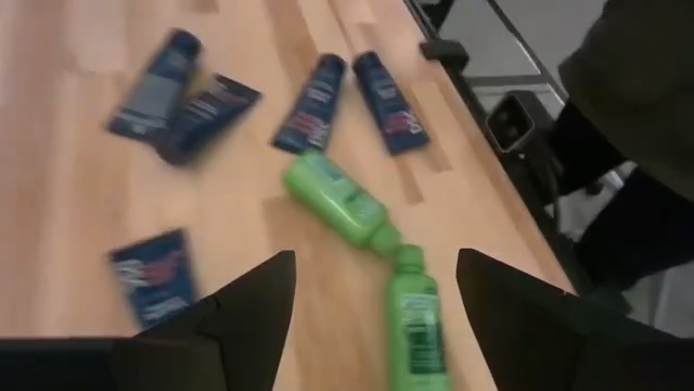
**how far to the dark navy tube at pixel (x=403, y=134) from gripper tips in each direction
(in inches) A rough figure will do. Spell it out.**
Two inches to the right, zero inches up, nine inches forward.

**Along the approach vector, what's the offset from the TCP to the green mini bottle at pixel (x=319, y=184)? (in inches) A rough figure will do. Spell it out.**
Six inches.

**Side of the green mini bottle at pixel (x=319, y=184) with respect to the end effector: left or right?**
Left.

